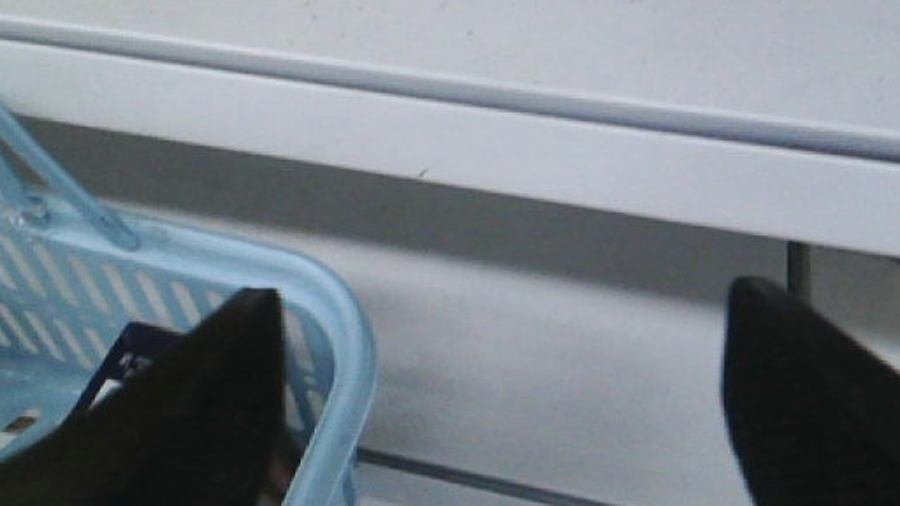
Input: In the frame, are the gripper jaws left or right of the cookies at (118, 359)?
Output: Right
Input: Quick one: down or up in the image to get the gripper clear of the cookies at (118, 359)?
Output: Up
